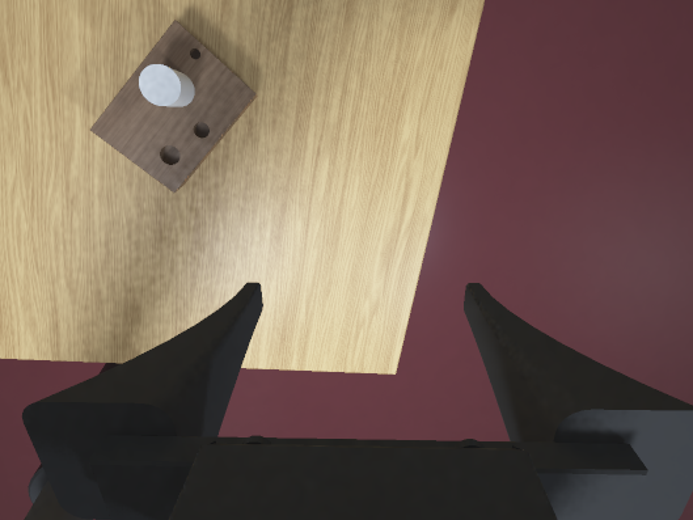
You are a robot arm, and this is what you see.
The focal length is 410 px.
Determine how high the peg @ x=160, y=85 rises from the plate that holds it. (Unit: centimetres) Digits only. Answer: 6
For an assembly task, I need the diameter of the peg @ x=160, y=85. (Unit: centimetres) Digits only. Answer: 3
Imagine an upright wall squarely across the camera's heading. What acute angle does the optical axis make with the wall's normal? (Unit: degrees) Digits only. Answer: 67
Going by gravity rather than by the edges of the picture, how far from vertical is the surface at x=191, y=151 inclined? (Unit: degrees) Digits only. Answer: 90
